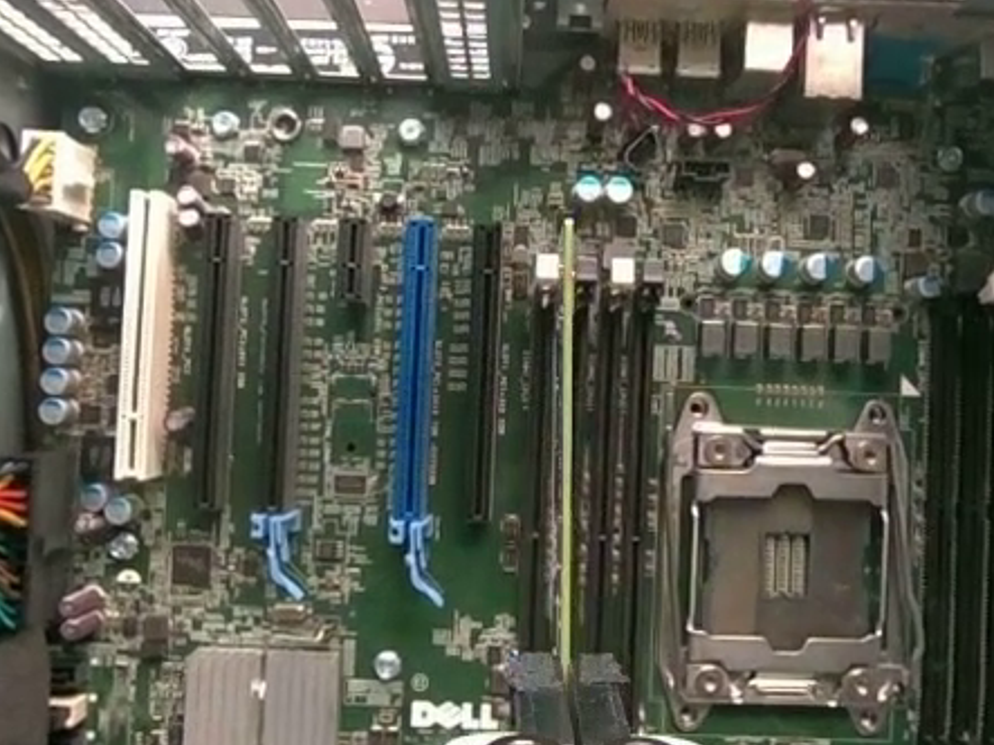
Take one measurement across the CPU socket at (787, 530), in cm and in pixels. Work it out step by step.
True size ≈ 8.4 cm
Opposite edges: (783, 705), (790, 430)
Size in the image = √((790 − 783)² + (705 − 430)²) = 275 px
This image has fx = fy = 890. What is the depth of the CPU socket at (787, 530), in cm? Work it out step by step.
Distance from the camera = focal length × true size / size in the image = 890 × 8.4 / 275 = 27.2 cm
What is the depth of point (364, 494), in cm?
27.4
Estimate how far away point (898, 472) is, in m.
0.273
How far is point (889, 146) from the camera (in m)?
0.281
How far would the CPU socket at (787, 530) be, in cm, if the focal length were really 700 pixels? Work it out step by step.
Distance from the camera = focal length × true size / size in the image = 700 × 8.4 / 275 = 21.4 cm
